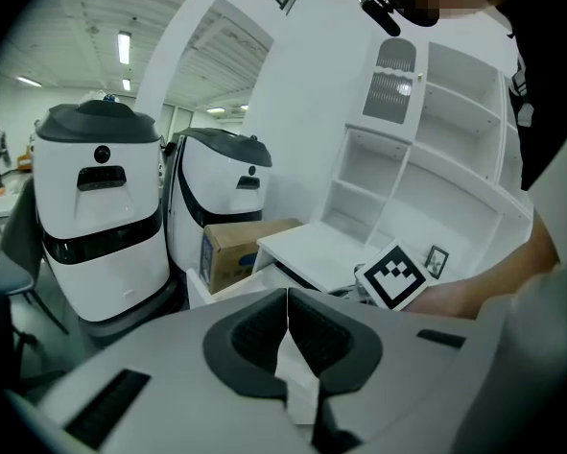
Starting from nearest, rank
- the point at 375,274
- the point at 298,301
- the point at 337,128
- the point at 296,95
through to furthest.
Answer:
the point at 298,301, the point at 375,274, the point at 337,128, the point at 296,95

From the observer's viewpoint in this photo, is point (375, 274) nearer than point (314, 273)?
Yes

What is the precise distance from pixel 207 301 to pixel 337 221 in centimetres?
80.4

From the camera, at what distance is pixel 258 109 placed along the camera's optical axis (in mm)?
1142

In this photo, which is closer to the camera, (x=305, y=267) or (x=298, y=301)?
(x=298, y=301)

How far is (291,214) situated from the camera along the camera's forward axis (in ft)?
3.62

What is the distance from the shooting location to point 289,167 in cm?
105.3

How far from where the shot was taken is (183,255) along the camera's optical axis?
76.9 cm

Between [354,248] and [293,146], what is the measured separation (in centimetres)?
84.6

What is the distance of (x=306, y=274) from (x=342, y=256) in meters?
0.23

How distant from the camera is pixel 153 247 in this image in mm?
547

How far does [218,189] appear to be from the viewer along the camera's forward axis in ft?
2.17

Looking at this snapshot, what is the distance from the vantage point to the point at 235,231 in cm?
59.7

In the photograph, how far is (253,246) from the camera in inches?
23.23

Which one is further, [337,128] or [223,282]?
[337,128]

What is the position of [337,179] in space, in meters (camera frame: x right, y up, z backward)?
(0.252, 0.219, -0.634)

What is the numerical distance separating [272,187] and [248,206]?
1.262 feet

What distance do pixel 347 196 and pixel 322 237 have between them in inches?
15.02

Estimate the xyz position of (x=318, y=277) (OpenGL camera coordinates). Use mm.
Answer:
(92, -137, -374)

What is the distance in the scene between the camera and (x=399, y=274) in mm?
138

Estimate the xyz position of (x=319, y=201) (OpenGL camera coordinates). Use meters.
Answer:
(0.181, 0.129, -0.701)

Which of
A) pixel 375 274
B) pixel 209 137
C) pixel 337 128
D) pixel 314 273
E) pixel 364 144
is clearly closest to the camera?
pixel 375 274

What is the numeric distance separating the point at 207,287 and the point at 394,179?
3.647 feet
